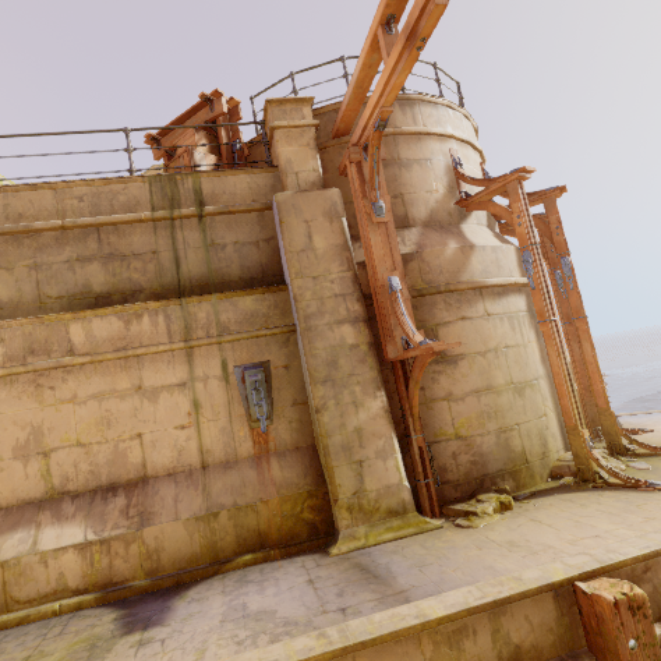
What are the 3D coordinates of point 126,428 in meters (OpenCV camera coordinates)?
(-2.90, 1.39, 6.25)

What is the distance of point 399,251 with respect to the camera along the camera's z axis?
6.74 meters

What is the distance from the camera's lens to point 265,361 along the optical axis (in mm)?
6771

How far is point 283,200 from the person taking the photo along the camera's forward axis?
7.10 m

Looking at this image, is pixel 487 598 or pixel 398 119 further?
pixel 398 119

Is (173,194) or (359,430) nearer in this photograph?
(359,430)

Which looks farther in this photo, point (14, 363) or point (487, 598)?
point (14, 363)

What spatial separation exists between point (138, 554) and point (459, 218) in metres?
7.29

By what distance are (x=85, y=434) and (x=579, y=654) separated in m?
6.17

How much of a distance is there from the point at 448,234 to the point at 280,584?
19.1ft

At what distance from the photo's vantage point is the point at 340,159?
7.89 metres

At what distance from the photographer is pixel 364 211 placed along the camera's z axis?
6.73 metres

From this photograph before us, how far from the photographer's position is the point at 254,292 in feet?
22.7

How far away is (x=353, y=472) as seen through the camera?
6233 mm

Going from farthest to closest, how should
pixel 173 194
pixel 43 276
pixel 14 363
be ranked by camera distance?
pixel 173 194 > pixel 43 276 > pixel 14 363

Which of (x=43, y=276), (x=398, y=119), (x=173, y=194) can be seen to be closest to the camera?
(x=43, y=276)

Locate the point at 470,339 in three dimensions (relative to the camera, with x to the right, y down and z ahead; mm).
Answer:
(2235, 135, 7240)

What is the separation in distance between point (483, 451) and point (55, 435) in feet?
20.4

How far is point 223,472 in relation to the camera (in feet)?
20.9

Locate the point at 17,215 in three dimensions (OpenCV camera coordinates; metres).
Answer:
(-4.72, -1.74, 6.53)

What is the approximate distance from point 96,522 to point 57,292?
332cm

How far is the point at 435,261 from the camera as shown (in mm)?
7297

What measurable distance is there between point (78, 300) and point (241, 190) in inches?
121
